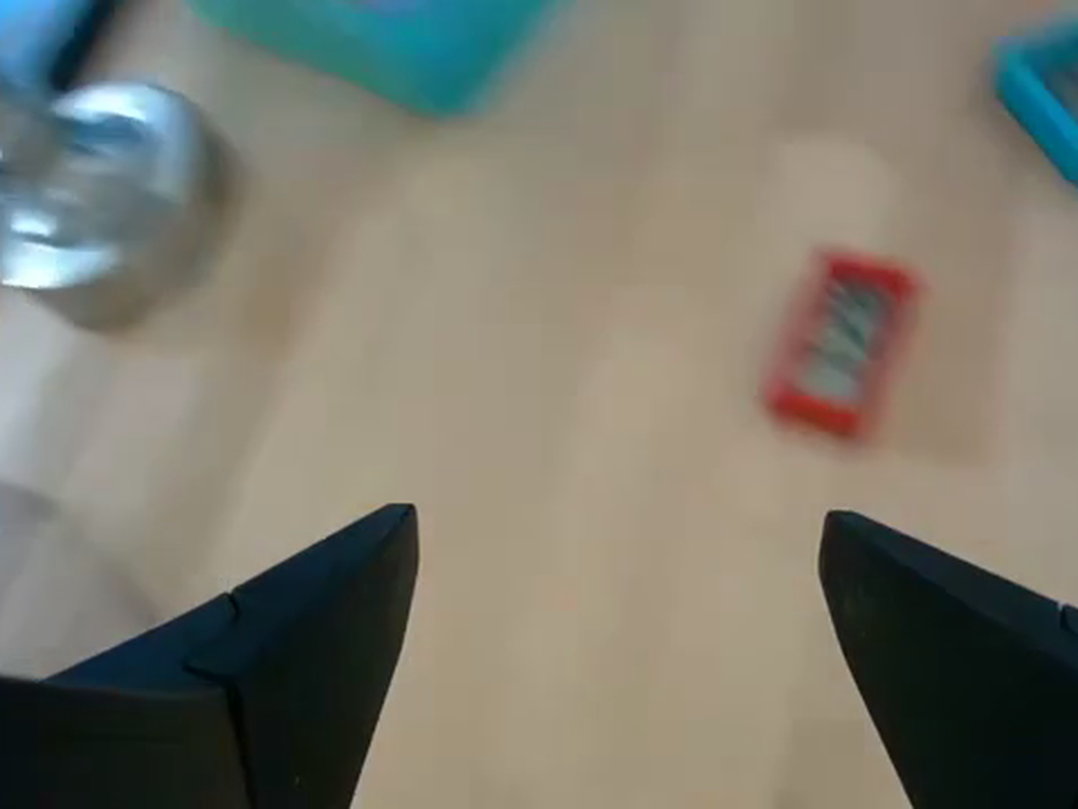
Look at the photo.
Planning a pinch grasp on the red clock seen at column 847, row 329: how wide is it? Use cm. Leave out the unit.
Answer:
3.7
